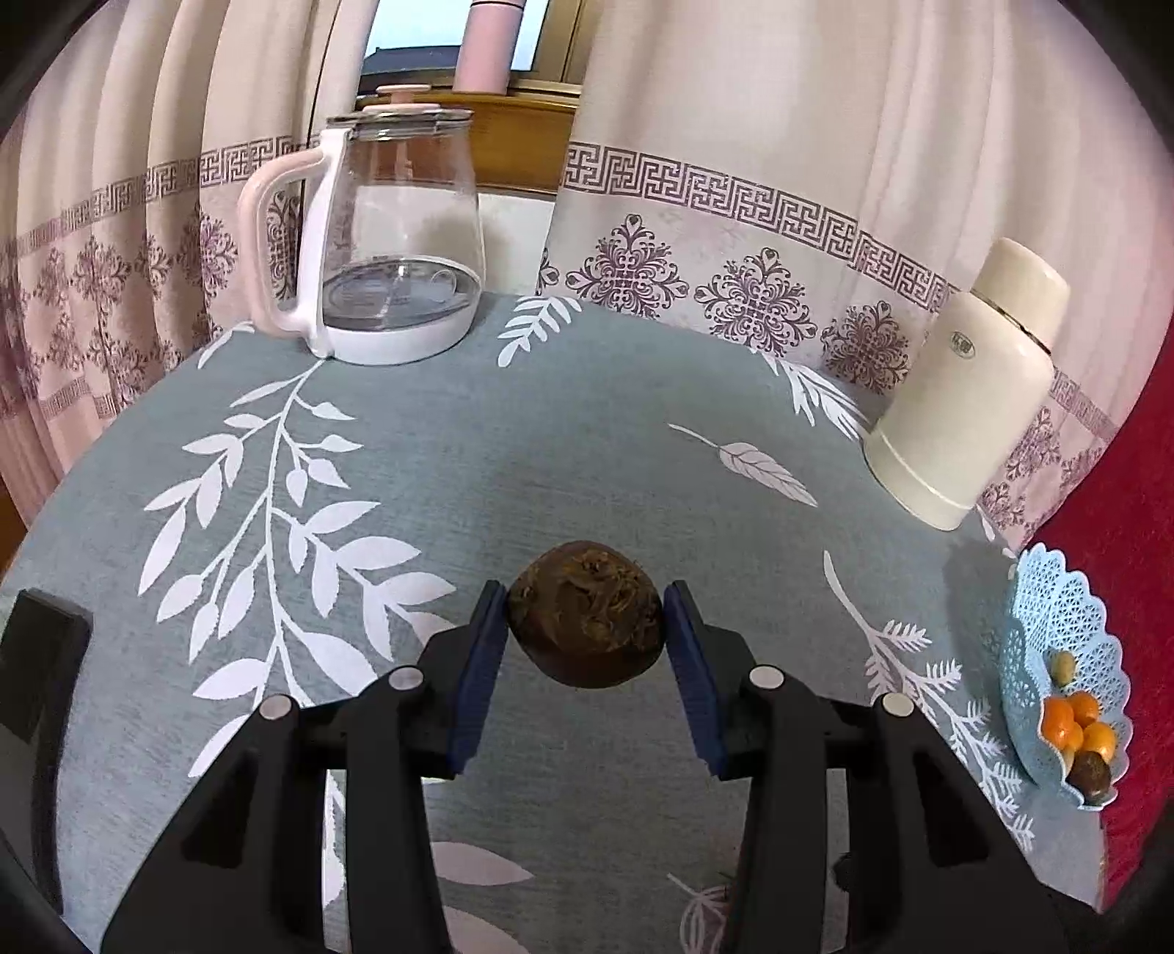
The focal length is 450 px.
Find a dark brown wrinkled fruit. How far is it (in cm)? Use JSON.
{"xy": [585, 613], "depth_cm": 10.6}
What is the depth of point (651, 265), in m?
0.457
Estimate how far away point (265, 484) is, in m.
0.196
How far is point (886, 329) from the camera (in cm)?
46.3
